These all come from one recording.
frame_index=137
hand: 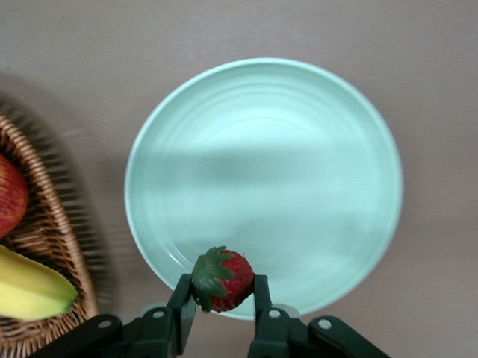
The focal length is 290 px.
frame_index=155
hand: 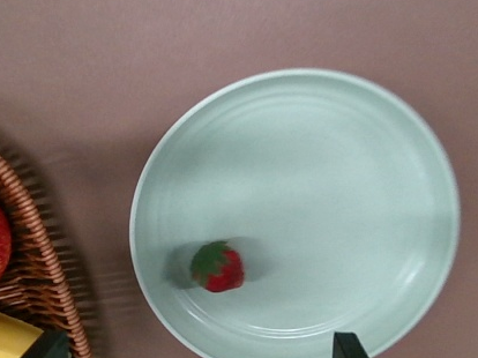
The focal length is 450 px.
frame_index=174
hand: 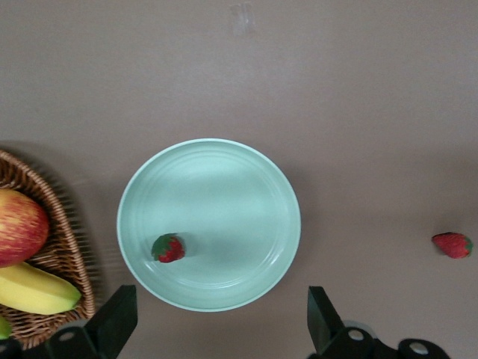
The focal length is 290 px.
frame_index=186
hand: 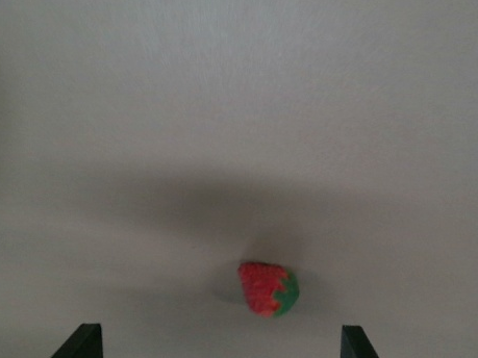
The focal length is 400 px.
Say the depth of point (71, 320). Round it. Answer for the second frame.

10 inches

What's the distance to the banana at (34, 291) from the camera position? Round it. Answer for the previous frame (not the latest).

11 inches

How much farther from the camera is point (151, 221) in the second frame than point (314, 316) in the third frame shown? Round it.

5 inches

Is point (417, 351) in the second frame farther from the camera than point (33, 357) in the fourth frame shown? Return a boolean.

True

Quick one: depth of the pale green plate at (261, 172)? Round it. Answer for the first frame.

9 inches

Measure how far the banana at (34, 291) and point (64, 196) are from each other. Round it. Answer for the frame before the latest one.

4 inches

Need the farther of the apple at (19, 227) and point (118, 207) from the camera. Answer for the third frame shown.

Point (118, 207)

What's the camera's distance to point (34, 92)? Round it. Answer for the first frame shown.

8 inches

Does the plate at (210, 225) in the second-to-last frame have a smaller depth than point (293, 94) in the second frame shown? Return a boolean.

False

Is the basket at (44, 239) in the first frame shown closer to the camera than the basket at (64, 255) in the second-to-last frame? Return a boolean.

True

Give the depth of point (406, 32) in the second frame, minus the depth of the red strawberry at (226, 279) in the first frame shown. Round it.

5 inches

